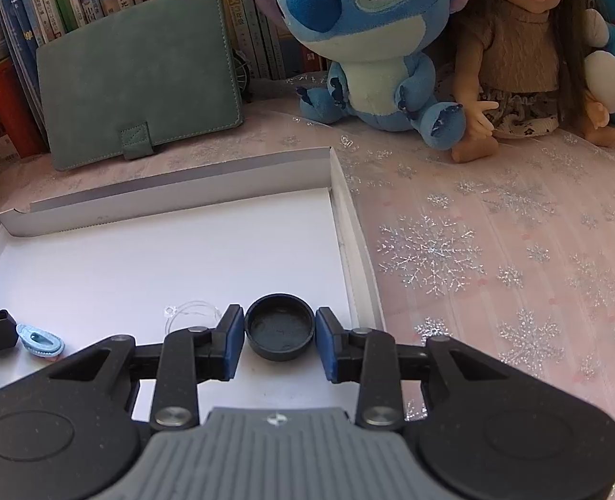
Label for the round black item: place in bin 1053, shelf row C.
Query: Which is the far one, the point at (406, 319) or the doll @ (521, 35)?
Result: doll @ (521, 35)
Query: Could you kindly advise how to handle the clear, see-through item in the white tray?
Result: Gently, with a light grip, please.
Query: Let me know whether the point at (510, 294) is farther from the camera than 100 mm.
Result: yes
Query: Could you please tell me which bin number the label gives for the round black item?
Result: The label says it should go in bin 1053.
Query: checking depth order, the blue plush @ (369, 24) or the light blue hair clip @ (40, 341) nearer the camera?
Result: light blue hair clip
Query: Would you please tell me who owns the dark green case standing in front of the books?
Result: I'm sorry, but the photo can't show who owns the case.
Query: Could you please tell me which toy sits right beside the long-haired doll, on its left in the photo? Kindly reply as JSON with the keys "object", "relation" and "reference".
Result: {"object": "blue plush toy", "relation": "left of", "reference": "long-haired doll"}
